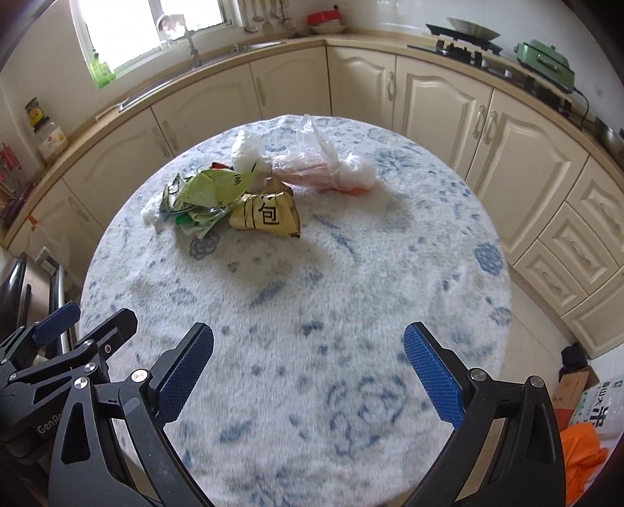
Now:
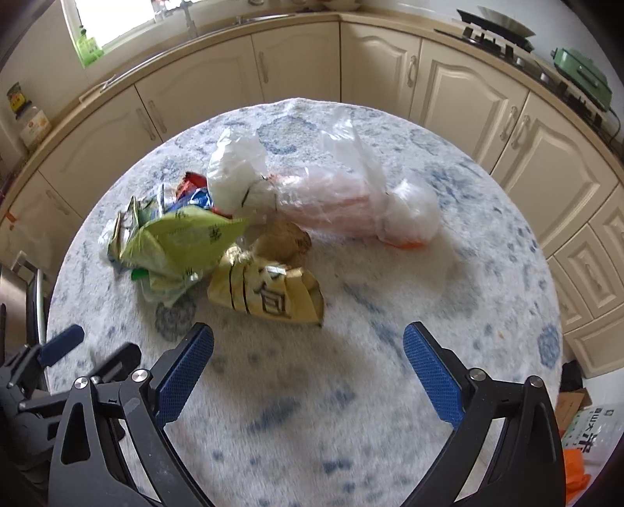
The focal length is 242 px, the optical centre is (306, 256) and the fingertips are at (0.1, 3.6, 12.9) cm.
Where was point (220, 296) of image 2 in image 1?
[237, 219]
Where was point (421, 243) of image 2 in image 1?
[362, 189]
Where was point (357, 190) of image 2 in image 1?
[319, 160]
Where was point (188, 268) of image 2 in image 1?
[220, 201]
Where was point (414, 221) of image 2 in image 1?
[354, 173]
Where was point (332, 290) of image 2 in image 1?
[307, 219]
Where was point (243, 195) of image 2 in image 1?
[252, 166]
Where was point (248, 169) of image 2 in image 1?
[255, 152]
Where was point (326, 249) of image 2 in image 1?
[303, 198]
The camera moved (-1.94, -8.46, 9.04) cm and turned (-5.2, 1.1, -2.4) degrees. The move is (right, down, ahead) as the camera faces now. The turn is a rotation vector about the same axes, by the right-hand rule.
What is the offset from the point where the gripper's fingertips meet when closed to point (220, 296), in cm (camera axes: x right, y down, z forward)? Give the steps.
Same point in image 1: (237, 219)
Lens distortion: small
Without the rotation = (237, 219) rotated by (5.2, -1.1, 2.4) degrees = (233, 193)
Parallax in y = 193 − 296 = -103 px
Pixels from centre = 193 − 256 = -63 px
Depth = (focal length × move down − pixels from centre × move ahead) ÷ parallax = (242 × (-8.46) − (-63) × 9.04) ÷ (-103) = (-2047.32 − (-569.52)) ÷ (-103) = -1477.8 ÷ (-103) = 14.3 cm
Right of the camera ≈ -5.4 cm
Down from the camera ≈ 2.5 cm
Offset = (right, down, depth) − fingertips = (-5.4, 2.5, 14.3) − (0.1, 3.6, 12.9) = (-5.5, -1.1, 1.4) cm
If I closed now, would that point be between the fingertips? no
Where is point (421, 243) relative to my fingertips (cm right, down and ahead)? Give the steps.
Same point in image 1: (362, 189)
Lens distortion: small
Without the rotation = (362, 189) rotated by (5.2, -1.1, 2.4) degrees = (362, 167)
Parallax in y = 167 − 243 = -76 px
Pixels from centre = 167 − 256 = -89 px
Depth = (focal length × move down − pixels from centre × move ahead) ÷ parallax = (242 × (-8.46) − (-89) × 9.04) ÷ (-76) = (-2047.32 − (-804.56)) ÷ (-76) = -1242.76 ÷ (-76) = 16.4 cm
Right of the camera ≈ 8.5 cm
Down from the camera ≈ -0.9 cm
Offset = (right, down, depth) − fingertips = (8.5, -0.9, 16.4) − (0.1, 3.6, 12.9) = (8.4, -4.5, 3.5) cm
If I closed now, would that point be between the fingertips? no
